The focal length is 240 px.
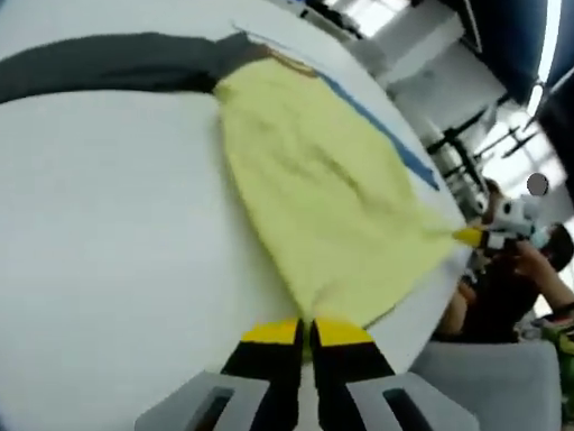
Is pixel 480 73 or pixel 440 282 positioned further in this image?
pixel 480 73

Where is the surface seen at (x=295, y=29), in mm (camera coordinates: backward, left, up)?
(-582, -14, 583)

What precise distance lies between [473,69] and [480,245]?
4968mm

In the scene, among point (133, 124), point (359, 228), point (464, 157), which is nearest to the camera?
point (133, 124)

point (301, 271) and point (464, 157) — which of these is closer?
point (301, 271)

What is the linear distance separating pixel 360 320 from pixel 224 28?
453 mm

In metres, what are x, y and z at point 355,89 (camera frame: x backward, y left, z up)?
(-0.551, -0.178, 0.337)

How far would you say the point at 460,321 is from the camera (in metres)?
0.651

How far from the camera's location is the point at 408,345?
197mm

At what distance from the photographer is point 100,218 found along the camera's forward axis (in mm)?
103

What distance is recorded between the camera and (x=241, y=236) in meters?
0.156

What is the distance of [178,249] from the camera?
0.126 m

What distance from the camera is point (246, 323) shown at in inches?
5.01

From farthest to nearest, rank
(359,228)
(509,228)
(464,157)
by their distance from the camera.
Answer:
(464,157), (509,228), (359,228)

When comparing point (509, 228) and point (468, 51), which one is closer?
point (509, 228)

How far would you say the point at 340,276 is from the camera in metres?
0.162

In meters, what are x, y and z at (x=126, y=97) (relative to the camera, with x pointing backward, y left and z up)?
(-0.144, 0.134, 0.096)

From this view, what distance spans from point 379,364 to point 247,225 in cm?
12.2

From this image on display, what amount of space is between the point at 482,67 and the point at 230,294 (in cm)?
534.1

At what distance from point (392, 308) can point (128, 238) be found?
0.757 feet

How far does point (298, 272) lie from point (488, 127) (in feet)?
4.113

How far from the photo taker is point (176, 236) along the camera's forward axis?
0.421 feet

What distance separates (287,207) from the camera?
16.5 centimetres
